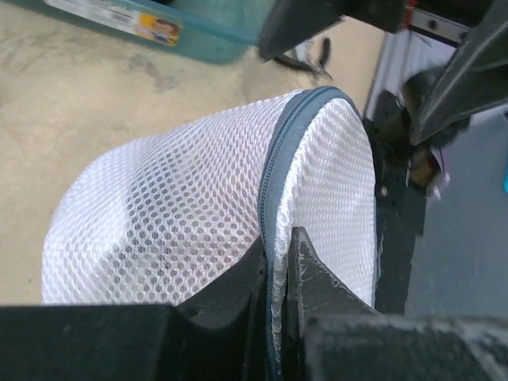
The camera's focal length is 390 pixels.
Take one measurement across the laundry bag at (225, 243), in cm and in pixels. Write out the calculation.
Actual span ≈ 17.2 cm
Edges: (43, 295), (374, 202)
Apparent span = √((374 - 43)² + (295 - 202)²) = 344 px
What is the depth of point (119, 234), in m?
0.156
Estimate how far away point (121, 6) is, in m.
0.370
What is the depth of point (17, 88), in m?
0.355
